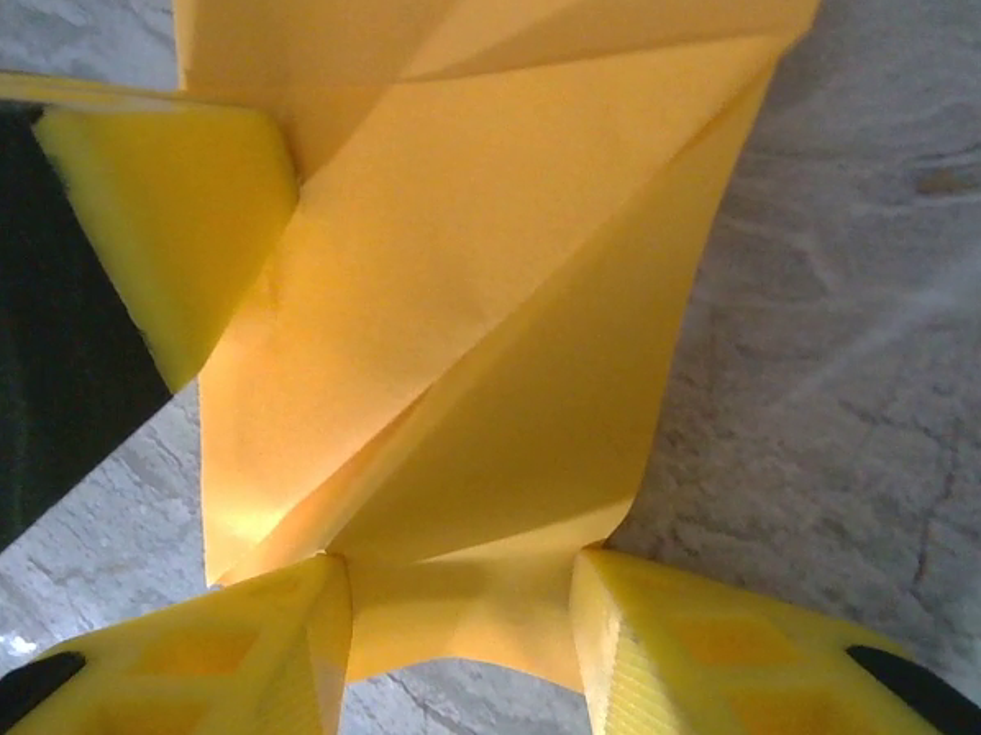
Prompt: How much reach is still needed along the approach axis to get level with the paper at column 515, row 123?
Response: 0.02 m

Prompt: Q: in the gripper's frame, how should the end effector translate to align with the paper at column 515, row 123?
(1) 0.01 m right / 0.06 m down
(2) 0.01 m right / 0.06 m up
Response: 2

